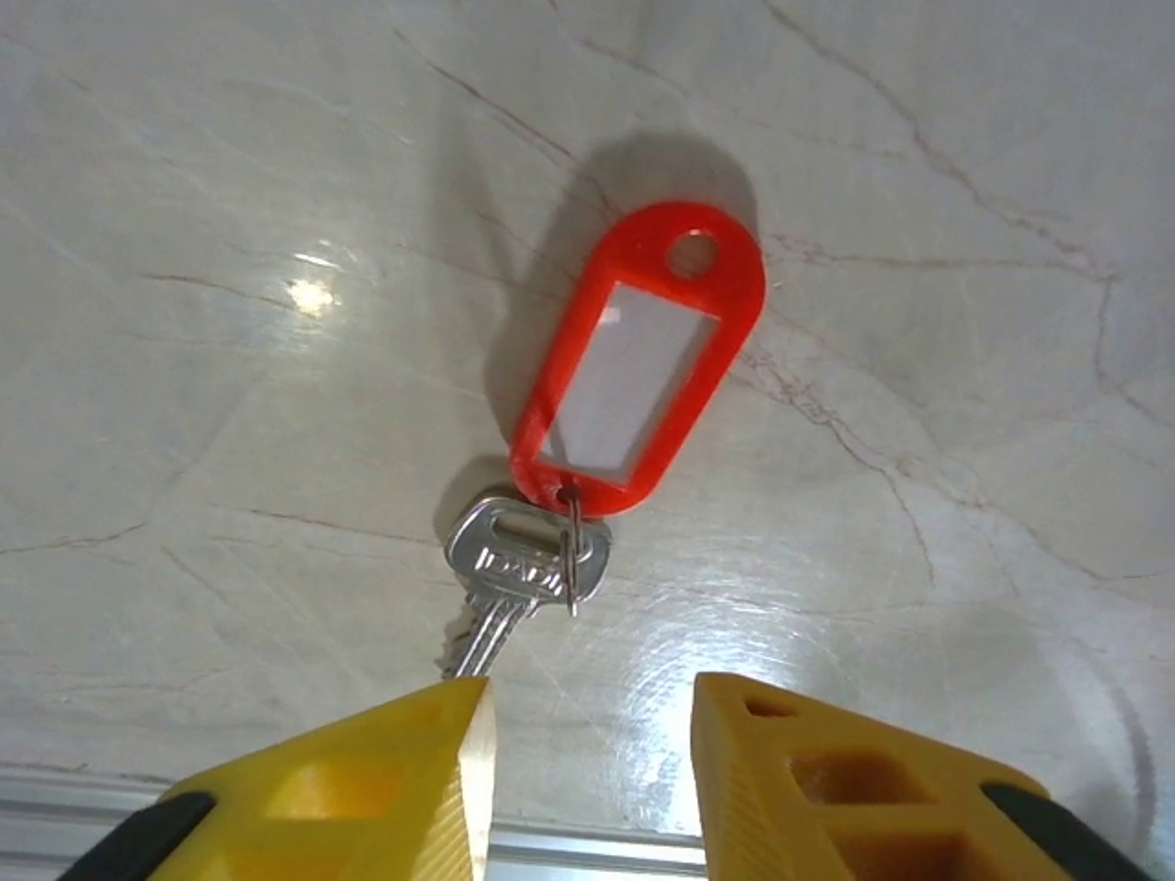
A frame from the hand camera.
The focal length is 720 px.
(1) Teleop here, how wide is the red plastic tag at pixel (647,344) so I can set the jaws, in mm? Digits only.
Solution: 23
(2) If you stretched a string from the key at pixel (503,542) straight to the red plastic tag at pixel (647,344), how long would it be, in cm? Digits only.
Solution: 4.1
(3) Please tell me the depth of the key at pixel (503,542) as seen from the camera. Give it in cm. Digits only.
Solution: 11.4
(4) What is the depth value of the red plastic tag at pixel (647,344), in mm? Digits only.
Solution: 93
